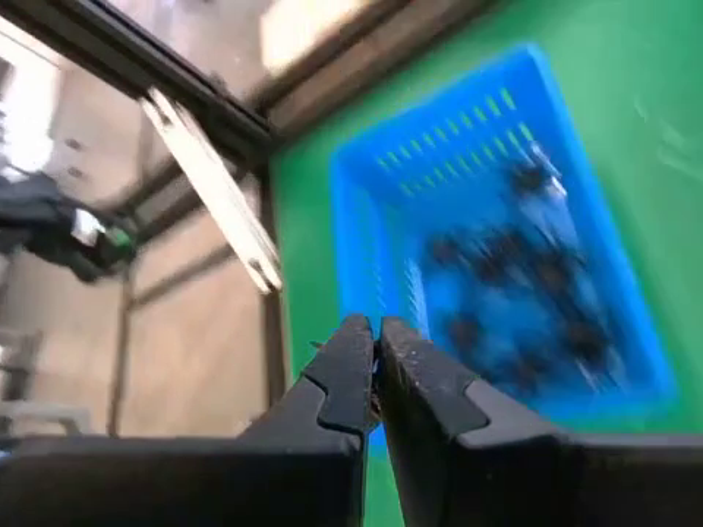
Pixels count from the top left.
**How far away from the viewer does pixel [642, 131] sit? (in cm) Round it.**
Roughly 22 cm from the viewpoint.

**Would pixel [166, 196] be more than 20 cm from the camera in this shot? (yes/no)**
yes

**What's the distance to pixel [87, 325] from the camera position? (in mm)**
Approximately 2375 mm.

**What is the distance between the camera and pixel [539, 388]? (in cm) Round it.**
It's roughly 20 cm from the lens.

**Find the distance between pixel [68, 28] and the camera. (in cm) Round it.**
About 27 cm from the camera.

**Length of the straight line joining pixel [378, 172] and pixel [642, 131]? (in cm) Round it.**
It comes to 13 cm.

